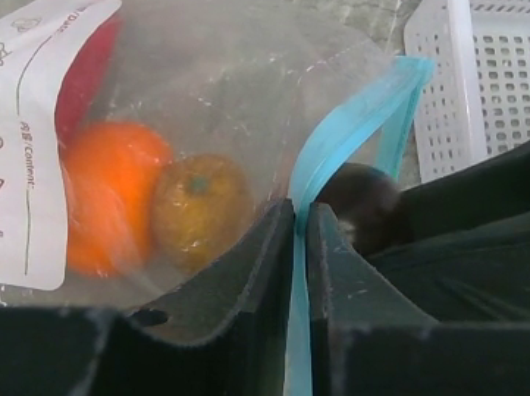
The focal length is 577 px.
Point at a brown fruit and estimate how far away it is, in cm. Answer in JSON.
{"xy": [200, 207], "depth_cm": 24.7}
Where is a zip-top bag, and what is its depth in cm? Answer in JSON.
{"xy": [225, 69], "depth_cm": 35.2}
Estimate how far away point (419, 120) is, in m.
0.40
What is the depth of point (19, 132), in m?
0.22
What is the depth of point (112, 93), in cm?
32.1
